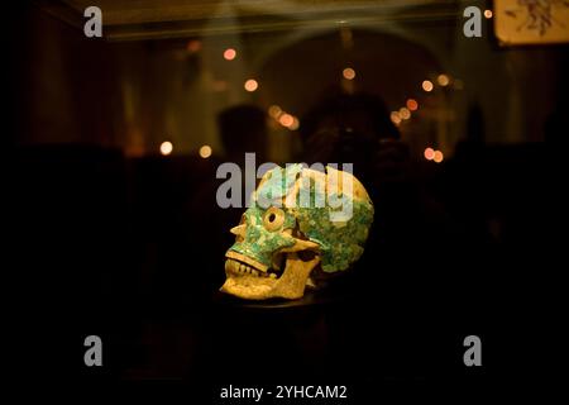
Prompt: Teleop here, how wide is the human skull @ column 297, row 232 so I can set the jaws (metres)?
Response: ~0.15m

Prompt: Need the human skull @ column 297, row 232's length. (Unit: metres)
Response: ~0.23m

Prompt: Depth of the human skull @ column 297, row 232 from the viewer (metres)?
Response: ~1.25m

